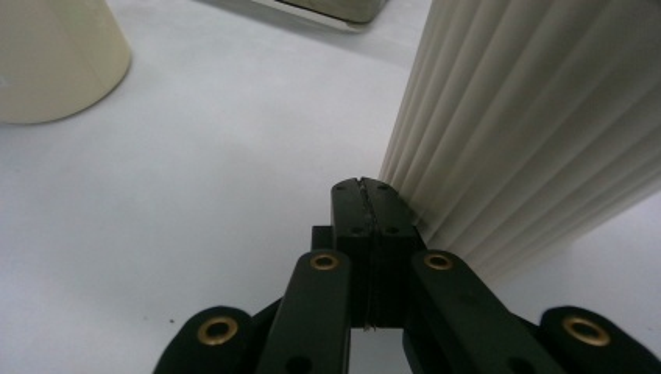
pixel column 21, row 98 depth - 5.8 inches
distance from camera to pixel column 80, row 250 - 5.2 inches
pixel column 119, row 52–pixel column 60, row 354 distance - 5.6 inches
